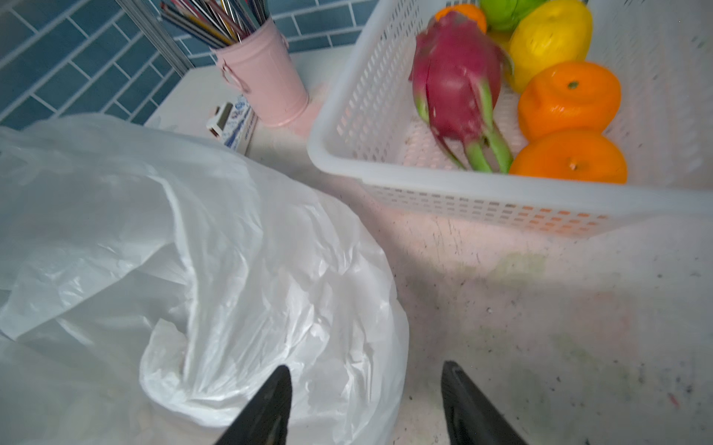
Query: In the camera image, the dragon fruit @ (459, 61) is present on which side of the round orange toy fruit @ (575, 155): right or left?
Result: left
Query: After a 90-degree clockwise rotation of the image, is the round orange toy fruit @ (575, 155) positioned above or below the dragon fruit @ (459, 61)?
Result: below
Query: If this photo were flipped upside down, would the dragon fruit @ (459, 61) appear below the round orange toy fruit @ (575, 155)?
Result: yes
